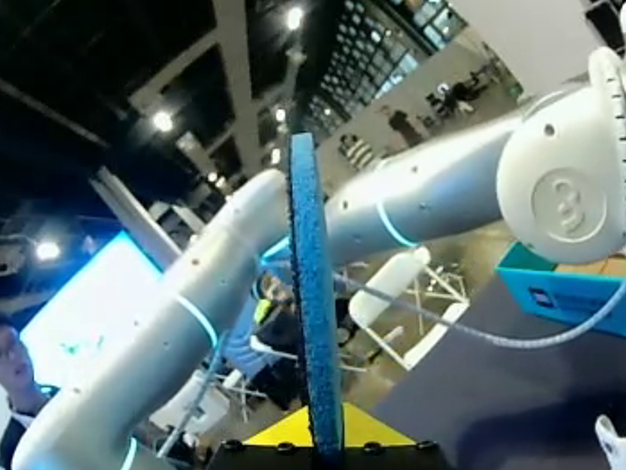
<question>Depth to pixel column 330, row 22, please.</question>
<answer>7006 millimetres</answer>
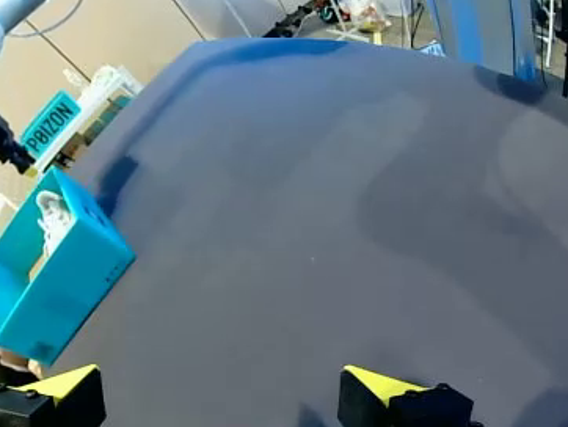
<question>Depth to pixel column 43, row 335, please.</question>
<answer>456 millimetres</answer>
